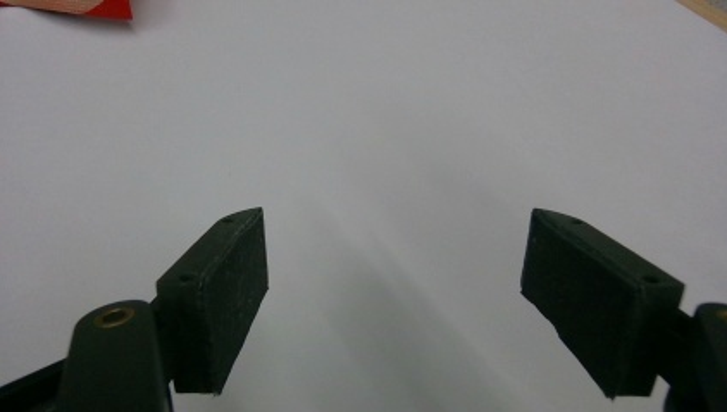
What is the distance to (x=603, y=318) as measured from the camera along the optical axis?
2.84 inches

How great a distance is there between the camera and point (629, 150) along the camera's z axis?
0.663 feet

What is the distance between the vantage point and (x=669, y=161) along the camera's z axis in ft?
0.664

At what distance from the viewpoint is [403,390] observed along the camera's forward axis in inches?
4.97

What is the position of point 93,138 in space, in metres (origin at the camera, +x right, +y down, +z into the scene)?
(-0.114, -0.028, 0.156)

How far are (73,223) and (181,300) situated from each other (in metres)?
0.106

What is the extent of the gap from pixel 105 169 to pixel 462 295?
5.95 inches

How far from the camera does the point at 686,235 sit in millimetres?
178

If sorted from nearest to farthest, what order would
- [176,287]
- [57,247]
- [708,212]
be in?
[176,287], [57,247], [708,212]

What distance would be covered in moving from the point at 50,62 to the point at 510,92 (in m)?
0.232

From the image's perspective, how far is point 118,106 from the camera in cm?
16.7

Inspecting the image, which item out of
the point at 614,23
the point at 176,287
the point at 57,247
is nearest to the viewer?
the point at 176,287

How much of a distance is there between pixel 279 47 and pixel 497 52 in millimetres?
130

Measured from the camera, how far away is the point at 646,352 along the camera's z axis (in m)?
0.067

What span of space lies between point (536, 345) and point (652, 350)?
79 millimetres

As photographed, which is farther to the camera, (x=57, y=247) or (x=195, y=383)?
(x=57, y=247)

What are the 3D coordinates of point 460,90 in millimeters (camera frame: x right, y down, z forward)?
(54, -64, 206)

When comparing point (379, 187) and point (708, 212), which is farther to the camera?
point (708, 212)

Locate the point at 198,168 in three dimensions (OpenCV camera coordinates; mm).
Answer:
(-69, -16, 157)

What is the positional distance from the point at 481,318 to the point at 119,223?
0.142m

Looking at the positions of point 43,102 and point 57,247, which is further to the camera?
point 43,102

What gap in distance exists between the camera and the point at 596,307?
0.074 metres

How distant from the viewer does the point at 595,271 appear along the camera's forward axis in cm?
7.4
